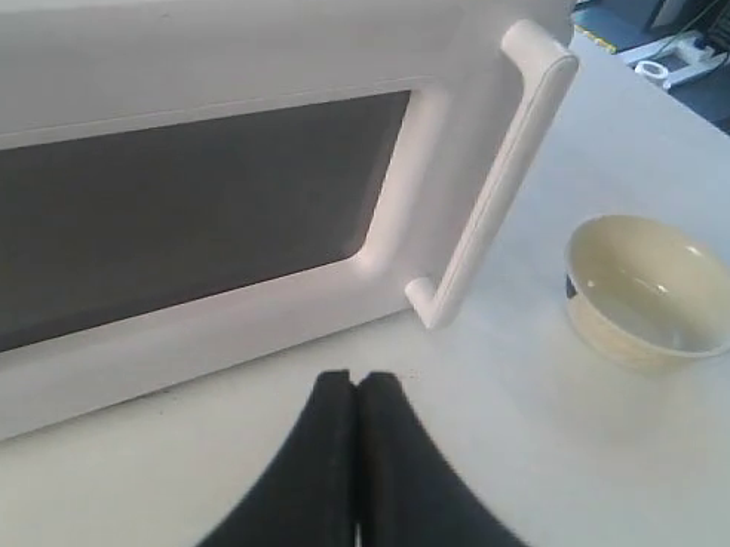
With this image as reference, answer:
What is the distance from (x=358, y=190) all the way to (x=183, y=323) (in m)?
0.118

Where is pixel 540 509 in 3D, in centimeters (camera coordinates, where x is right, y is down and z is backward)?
(9.9, 13.3, -42.7)

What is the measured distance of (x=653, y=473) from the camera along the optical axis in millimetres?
458

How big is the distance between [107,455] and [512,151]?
0.268 metres

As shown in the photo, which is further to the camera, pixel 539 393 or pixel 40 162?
pixel 539 393

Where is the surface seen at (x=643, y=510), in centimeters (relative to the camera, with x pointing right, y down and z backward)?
(16.0, 13.6, -43.9)

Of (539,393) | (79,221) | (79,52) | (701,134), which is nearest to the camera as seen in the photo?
(79,52)

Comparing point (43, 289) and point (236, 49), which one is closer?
point (236, 49)

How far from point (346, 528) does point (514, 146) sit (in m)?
0.292

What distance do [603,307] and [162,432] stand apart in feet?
1.050

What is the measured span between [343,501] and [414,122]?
294 mm

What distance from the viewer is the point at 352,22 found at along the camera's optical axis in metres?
0.284

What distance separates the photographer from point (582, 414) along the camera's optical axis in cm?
47.9

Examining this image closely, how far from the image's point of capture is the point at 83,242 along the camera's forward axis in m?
0.311

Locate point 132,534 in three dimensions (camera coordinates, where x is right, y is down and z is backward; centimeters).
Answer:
(-11.7, 13.1, -37.7)

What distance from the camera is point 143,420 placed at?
42.0 cm

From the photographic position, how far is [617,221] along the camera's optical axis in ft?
1.772

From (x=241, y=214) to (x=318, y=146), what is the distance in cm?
5.1

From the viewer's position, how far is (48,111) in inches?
9.72

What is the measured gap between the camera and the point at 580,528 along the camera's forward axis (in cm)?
42.3

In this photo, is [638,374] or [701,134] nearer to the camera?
[638,374]

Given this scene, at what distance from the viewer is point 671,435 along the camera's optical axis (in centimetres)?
48.1

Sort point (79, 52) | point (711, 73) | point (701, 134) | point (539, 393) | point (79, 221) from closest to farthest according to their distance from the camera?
point (79, 52)
point (79, 221)
point (539, 393)
point (701, 134)
point (711, 73)
